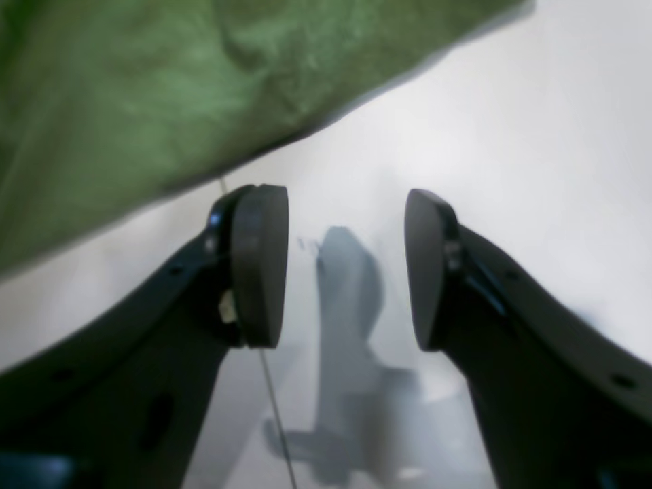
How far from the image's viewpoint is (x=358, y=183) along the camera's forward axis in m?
0.14

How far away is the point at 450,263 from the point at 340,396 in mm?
93

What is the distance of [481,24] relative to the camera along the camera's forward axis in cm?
12.7

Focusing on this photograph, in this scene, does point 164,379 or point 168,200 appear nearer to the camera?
point 164,379

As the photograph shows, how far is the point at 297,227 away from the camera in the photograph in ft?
0.49

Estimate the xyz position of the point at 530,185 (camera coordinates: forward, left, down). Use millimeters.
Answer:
(125, -71, -20)

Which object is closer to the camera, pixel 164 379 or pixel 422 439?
pixel 164 379

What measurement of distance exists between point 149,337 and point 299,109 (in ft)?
0.35

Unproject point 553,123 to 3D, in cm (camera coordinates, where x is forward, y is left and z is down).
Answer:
(12.2, -7.7, -4.1)

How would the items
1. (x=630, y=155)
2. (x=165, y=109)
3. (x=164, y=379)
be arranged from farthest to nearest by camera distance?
(x=165, y=109) > (x=630, y=155) > (x=164, y=379)

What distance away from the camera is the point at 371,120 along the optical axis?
0.457ft

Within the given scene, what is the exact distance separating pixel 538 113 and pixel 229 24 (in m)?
0.12

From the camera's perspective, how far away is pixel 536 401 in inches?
2.37

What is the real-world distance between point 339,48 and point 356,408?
139 mm

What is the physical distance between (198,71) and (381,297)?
11.9 cm

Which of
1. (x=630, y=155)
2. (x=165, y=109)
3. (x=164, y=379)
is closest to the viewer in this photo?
(x=164, y=379)

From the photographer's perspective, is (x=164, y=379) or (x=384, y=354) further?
(x=384, y=354)

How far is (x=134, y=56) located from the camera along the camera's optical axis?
0.16m

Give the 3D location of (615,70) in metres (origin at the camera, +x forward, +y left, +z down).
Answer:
(0.117, -0.095, -0.057)

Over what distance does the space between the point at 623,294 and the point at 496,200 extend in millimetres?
51

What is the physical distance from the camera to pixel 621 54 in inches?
4.57

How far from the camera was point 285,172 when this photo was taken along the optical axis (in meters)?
0.15

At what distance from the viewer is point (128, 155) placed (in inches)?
6.62
